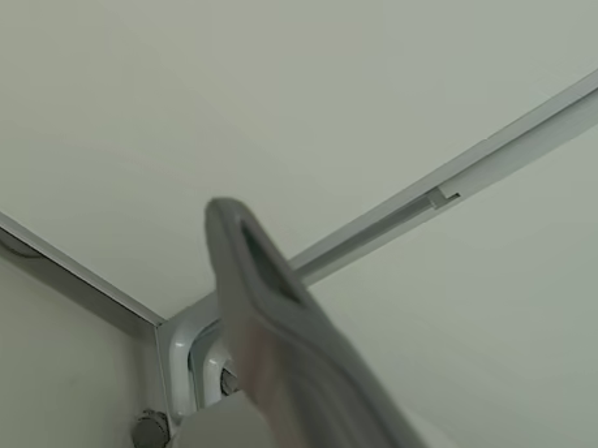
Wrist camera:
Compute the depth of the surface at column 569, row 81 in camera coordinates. about 31.8 inches
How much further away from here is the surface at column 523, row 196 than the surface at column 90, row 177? about 7.4 inches
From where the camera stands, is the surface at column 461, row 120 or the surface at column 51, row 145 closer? the surface at column 51, row 145
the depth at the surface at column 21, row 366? about 29.1 inches
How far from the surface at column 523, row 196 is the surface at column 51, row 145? about 23.6 inches
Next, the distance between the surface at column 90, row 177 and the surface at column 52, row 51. about 6.9 inches
